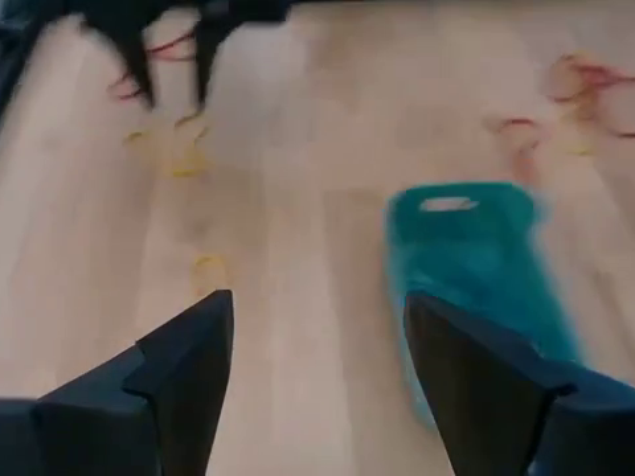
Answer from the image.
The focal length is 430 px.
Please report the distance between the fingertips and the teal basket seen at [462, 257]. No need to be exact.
Approx. 9 in.
